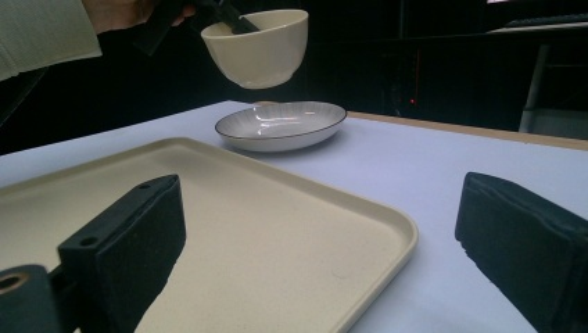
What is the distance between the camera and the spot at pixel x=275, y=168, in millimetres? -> Approx. 296 mm
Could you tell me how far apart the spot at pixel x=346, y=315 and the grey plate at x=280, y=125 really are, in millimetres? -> Approx. 353 mm
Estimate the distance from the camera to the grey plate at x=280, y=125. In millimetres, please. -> Approx. 464 mm
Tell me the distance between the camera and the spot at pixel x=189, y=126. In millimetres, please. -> Approx. 525 mm
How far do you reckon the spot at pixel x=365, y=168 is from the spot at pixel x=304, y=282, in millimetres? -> Approx. 162 mm
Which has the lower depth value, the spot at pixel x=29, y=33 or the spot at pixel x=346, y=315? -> The spot at pixel x=346, y=315
